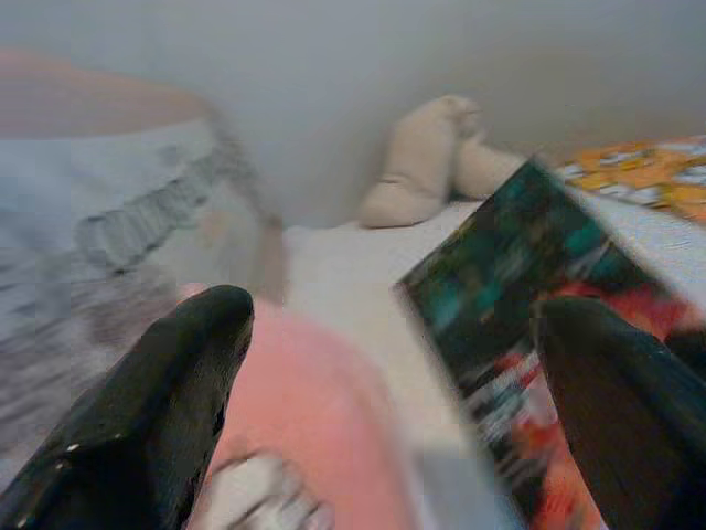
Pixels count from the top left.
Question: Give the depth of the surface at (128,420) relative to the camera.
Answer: The camera is separated from the surface at (128,420) by 5.9 cm.

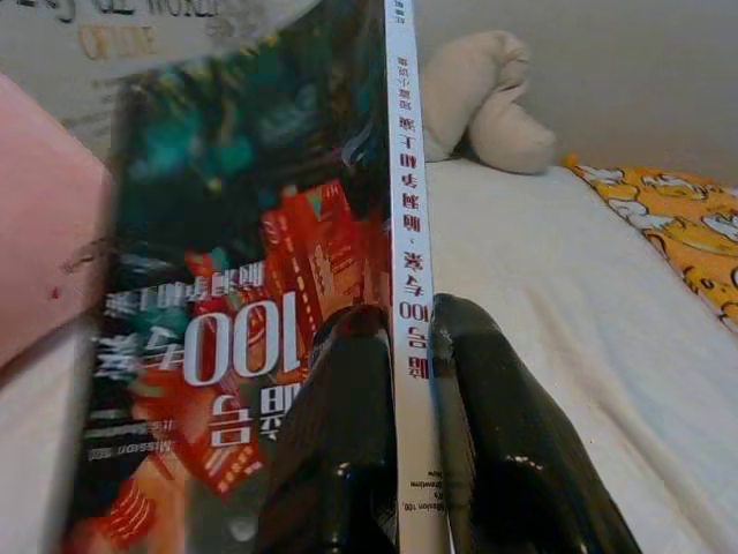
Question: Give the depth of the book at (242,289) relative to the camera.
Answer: The camera is separated from the book at (242,289) by 14.3 cm.

